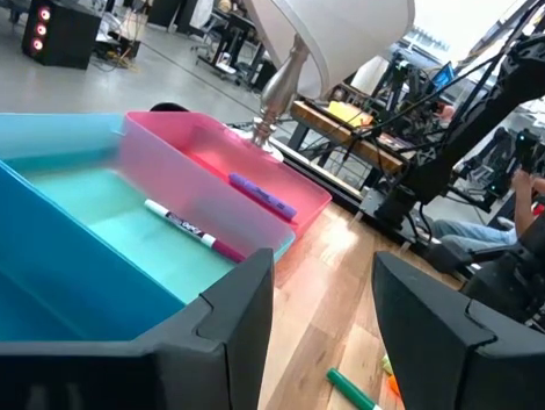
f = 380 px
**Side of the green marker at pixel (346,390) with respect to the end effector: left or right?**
Right.

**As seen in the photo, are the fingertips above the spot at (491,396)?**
Yes.

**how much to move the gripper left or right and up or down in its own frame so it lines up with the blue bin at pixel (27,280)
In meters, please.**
Left: 0.198 m, down: 0.083 m.

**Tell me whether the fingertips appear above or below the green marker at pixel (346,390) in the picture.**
Above.

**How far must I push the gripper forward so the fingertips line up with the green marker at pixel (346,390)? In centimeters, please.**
Around 15.2 cm.

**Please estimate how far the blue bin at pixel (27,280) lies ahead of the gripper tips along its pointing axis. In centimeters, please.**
Around 12.9 cm.

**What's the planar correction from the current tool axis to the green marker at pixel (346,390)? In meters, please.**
Right: 0.033 m, down: 0.206 m.

